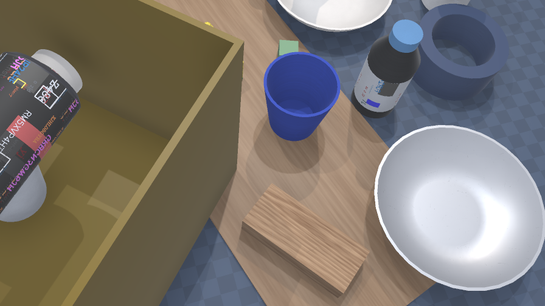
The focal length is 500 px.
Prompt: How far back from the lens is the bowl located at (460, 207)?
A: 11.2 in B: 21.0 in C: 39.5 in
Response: B: 21.0 in

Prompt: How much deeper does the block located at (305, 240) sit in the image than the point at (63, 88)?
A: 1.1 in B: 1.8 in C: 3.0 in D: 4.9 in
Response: D: 4.9 in

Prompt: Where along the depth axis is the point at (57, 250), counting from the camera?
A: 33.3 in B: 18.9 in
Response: B: 18.9 in

